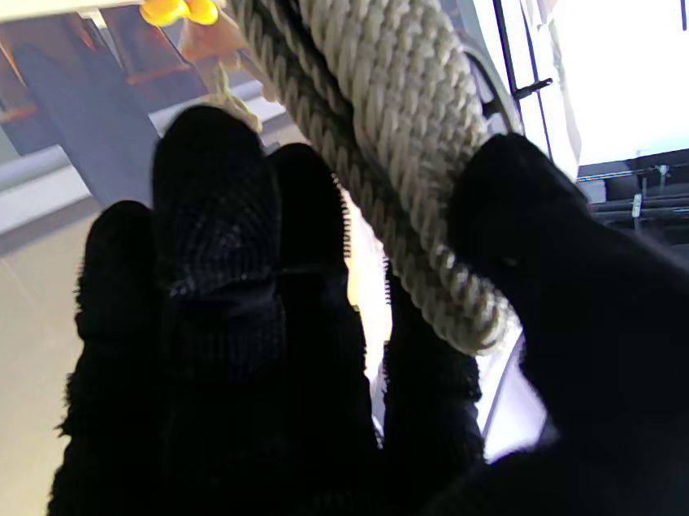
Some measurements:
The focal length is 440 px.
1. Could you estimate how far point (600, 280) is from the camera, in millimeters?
Approximately 65 mm.
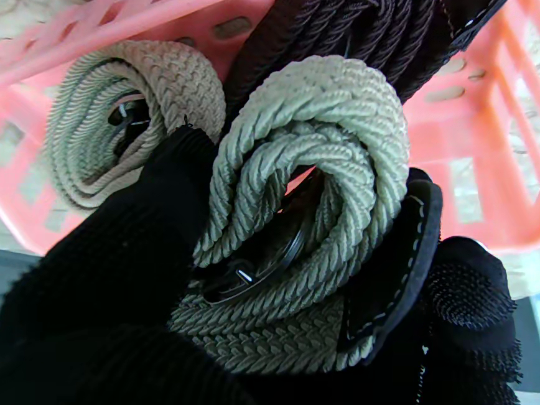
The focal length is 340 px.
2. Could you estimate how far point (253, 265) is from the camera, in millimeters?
Approximately 106 mm.
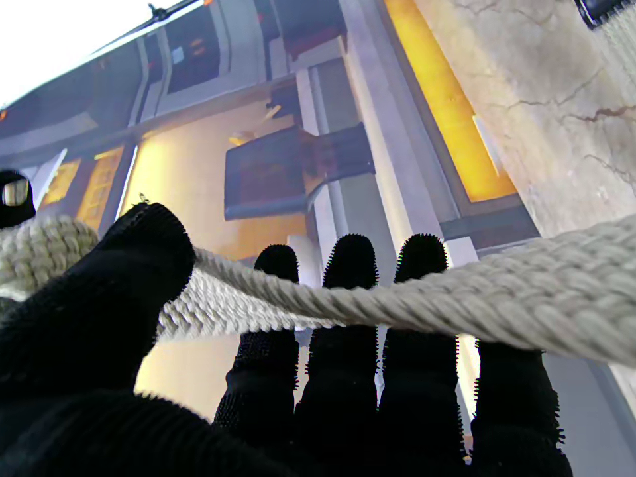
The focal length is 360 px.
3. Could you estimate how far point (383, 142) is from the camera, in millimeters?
Approximately 589 mm.
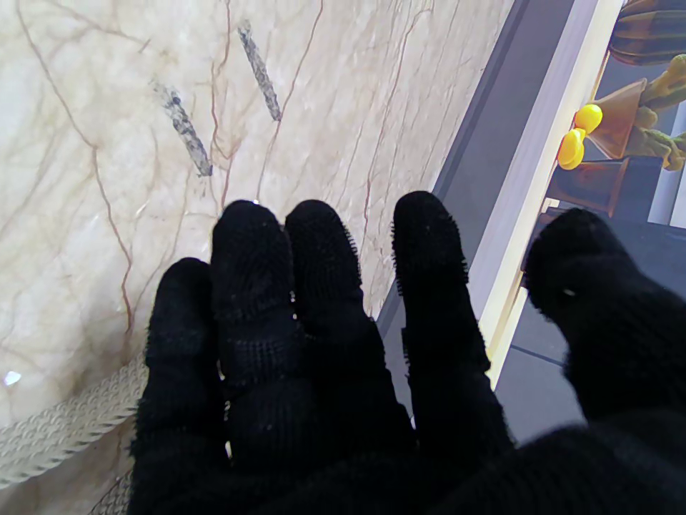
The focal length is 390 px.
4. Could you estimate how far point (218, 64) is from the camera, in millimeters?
Approximately 181 mm.
